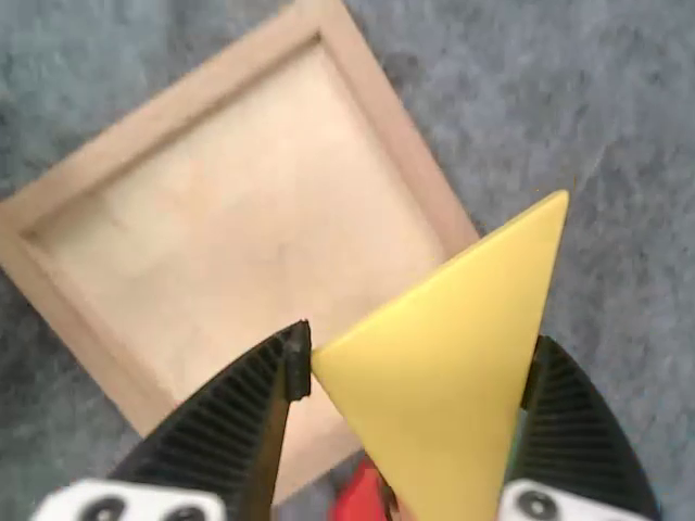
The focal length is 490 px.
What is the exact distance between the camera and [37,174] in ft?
0.503

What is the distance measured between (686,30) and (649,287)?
9.0 centimetres

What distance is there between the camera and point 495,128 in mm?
166

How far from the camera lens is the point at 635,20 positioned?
165 millimetres

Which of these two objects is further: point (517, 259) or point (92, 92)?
point (92, 92)

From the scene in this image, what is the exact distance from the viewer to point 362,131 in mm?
161

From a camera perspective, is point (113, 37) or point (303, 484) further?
point (303, 484)

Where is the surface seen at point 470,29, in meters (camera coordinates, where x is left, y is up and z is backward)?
(-0.041, 0.073, -0.160)

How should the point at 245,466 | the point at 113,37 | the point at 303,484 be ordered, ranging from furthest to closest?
the point at 303,484
the point at 113,37
the point at 245,466

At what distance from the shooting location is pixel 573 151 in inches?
6.70

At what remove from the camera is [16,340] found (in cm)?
15.9

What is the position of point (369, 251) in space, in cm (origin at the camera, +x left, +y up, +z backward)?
(-0.9, 0.1, -16.7)

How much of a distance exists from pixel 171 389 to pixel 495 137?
5.45 inches

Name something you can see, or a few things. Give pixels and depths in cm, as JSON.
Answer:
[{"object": "yellow triangle", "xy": [445, 359], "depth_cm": 11.3}]

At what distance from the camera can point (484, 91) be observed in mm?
164

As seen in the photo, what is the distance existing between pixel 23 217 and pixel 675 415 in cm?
24.4

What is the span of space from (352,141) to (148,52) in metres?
0.068

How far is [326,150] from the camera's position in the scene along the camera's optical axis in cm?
16.0
